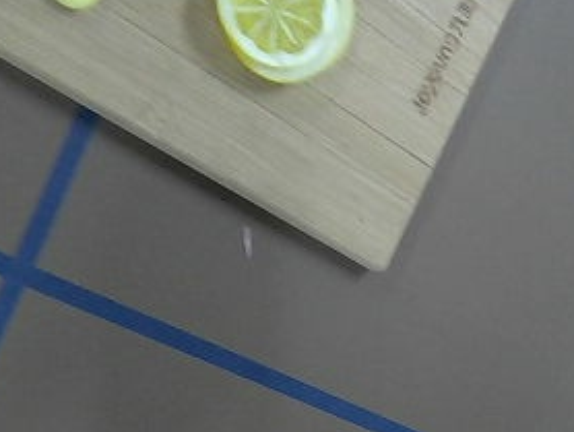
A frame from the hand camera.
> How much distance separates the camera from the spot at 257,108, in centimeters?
49.0 centimeters
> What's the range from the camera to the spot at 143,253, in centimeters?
48.6 centimeters
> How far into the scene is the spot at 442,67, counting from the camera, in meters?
0.529 meters
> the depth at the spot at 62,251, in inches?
18.6 inches
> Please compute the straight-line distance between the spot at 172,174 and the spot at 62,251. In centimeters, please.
6.5 centimeters
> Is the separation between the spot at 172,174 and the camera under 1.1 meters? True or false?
true
